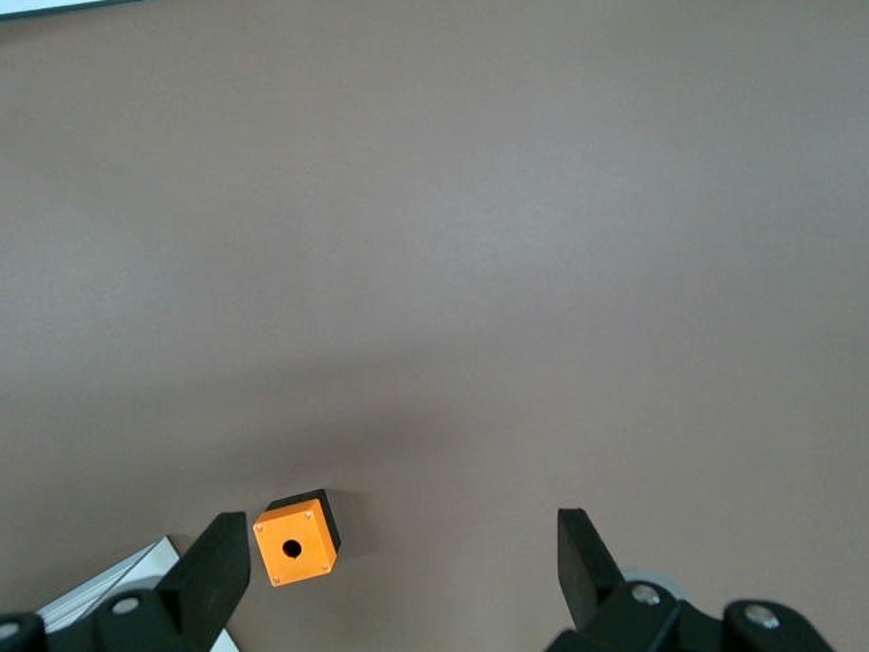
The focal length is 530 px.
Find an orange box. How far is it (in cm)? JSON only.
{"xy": [296, 533], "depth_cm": 59.1}
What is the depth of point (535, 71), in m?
0.59
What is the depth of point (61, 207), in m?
0.62
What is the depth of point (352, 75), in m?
0.60
